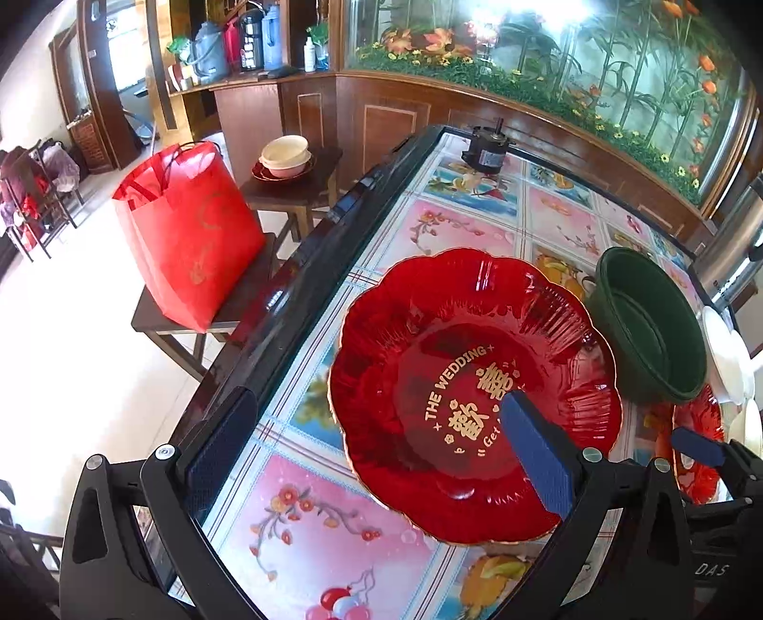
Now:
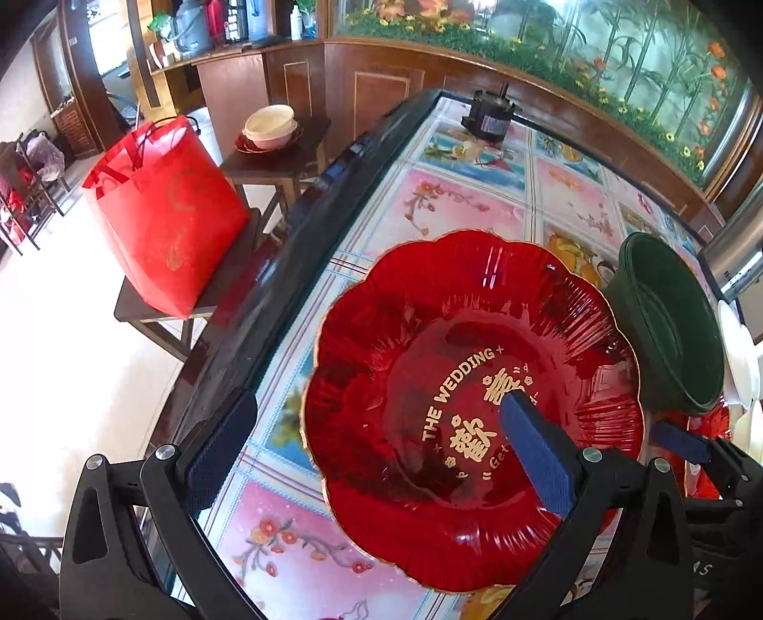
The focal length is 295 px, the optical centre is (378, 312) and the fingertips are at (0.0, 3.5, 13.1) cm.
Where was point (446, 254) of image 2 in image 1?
[444, 267]
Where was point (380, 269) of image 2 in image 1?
[391, 278]
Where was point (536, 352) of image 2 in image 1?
[524, 351]
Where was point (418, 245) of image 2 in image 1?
[422, 259]
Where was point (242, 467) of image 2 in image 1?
[268, 441]
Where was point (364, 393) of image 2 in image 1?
[377, 380]
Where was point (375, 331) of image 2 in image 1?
[386, 329]
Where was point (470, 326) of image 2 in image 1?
[465, 327]
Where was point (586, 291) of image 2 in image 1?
[564, 297]
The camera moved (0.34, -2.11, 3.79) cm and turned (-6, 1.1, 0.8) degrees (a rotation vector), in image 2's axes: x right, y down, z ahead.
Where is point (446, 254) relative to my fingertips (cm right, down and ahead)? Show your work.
Same point in image 1: (444, 267)
Lens distortion: small
Corrected for the turn = (444, 267) rotated by (6, -1.1, -0.8) degrees = (439, 234)
Shift in y = 234 - 254 = -20 px
Pixels from centre = 234 - 312 = -78 px
Depth = (focal length * move down - pixels from centre * move ahead) / shift = (295 * (-2.11) - (-78) * 3.79) / (-20) = (-622.45 - (-295.62)) / (-20) = -326.83 / (-20) = 16.3 cm
Right of the camera ~ 3.9 cm
Down from the camera ~ -3.3 cm
From the fingertips = (right, down, depth) - fingertips = (3.9, -3.3, 16.3) - (0.0, 3.5, 13.1) = (3.9, -6.8, 3.2) cm
Would closing now pinch that exact spot? no
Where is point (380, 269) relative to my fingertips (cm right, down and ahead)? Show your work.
Same point in image 1: (391, 278)
Lens distortion: small
Corrected for the turn = (391, 278) rotated by (6, -1.1, -0.8) degrees = (385, 246)
Shift in y = 246 - 269 = -23 px
Pixels from centre = 246 - 312 = -66 px
Depth = (focal length * move down - pixels from centre * move ahead) / shift = (295 * (-2.11) - (-66) * 3.79) / (-23) = (-622.45 - (-250.14)) / (-23) = -372.31 / (-23) = 16.2 cm
Right of the camera = (x - centre x) * depth / focal length = (380 - 378) * 16.2 / 295 = 0.1 cm
Down from the camera = (y - centre y) * depth / focal length = (269 - 312) * 16.2 / 295 = -2.4 cm
From the fingertips = (right, down, depth) - fingertips = (0.1, -2.4, 16.2) - (0.0, 3.5, 13.1) = (0.1, -5.9, 3.1) cm
Would closing now pinch that exact spot? no
